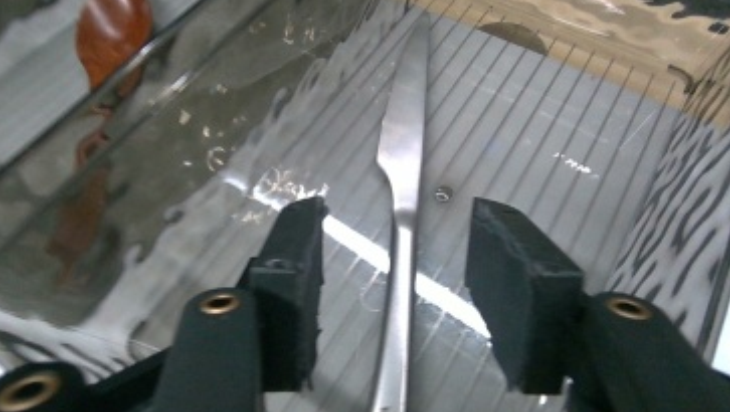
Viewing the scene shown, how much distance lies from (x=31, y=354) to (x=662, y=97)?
269 millimetres

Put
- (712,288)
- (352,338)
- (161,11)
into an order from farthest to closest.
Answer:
(161,11), (352,338), (712,288)

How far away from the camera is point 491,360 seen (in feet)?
0.539

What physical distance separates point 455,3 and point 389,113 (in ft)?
0.297

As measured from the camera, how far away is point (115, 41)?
0.744ft

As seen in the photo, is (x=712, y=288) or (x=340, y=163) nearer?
(x=712, y=288)

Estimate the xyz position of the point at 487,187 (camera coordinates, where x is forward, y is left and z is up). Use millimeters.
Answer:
(195, -54, 8)

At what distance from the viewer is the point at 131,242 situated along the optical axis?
165 mm

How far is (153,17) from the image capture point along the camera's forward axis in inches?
10.00

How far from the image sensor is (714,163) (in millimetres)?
141

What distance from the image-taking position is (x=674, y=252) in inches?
5.33

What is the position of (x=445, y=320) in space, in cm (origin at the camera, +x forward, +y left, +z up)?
(17.1, -3.1, -4.4)

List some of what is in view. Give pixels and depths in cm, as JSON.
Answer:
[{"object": "steel knife", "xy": [403, 159], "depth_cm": 19.9}]

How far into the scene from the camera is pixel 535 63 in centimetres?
22.7

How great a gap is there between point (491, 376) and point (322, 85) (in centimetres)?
15.3

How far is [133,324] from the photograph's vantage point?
0.574 feet

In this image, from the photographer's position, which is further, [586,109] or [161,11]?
[161,11]

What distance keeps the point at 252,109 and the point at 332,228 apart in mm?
61
